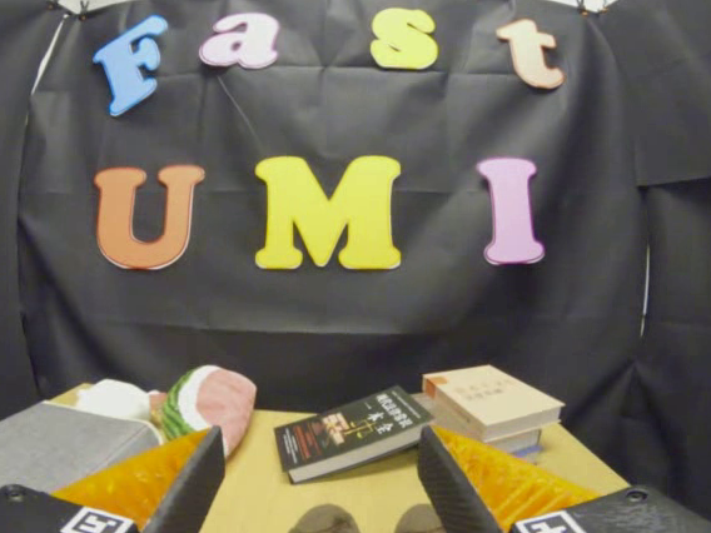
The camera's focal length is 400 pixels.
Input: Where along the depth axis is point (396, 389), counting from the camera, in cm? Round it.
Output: 72cm
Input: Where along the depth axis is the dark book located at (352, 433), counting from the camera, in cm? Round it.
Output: 61cm
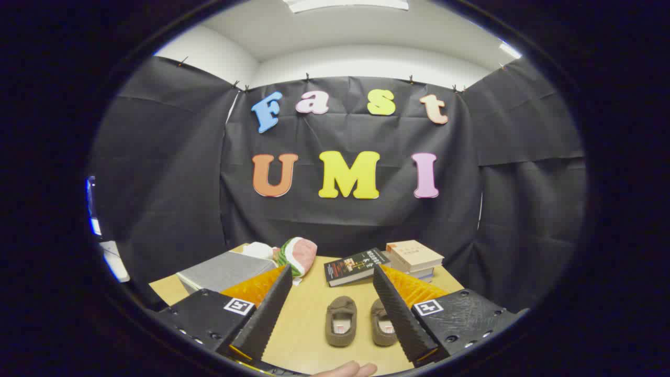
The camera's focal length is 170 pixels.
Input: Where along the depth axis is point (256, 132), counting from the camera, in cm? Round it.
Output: 107cm
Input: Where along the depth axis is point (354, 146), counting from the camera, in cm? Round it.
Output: 99cm
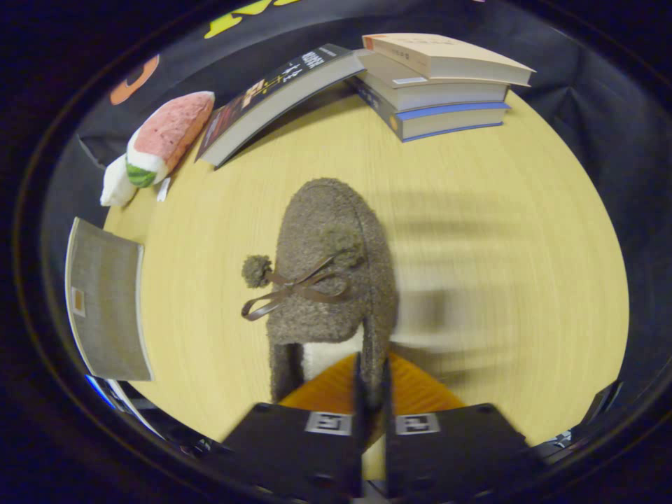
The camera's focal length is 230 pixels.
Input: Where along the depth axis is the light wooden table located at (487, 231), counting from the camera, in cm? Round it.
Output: 16cm
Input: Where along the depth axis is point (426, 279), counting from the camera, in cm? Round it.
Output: 17cm
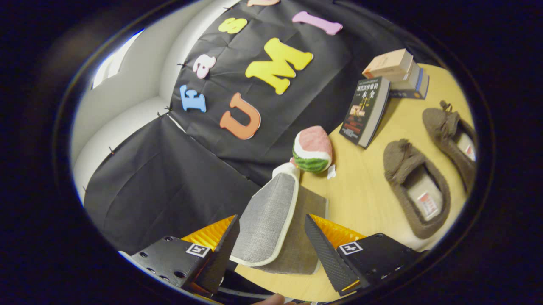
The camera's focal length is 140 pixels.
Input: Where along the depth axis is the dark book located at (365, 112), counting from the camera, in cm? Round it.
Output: 35cm
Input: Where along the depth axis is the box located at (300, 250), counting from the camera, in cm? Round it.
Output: 18cm
